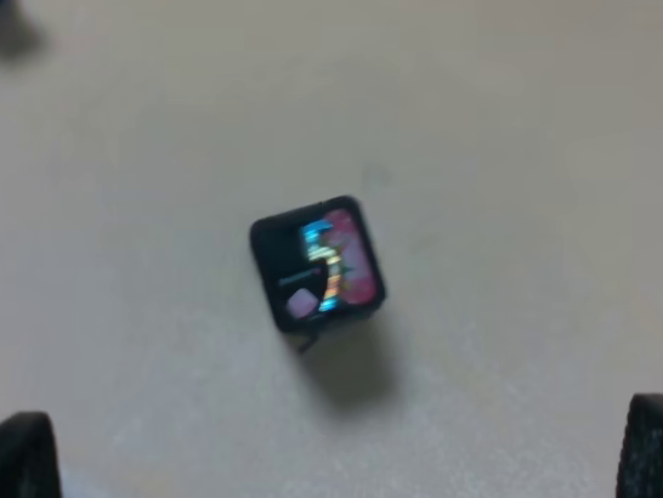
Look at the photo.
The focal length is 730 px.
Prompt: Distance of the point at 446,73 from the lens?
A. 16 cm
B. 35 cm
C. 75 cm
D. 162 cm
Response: B

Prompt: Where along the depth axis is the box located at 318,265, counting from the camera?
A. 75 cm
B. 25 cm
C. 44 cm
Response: B

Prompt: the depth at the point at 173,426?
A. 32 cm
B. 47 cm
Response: A

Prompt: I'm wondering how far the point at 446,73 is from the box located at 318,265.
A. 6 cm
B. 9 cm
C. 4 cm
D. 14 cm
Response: D

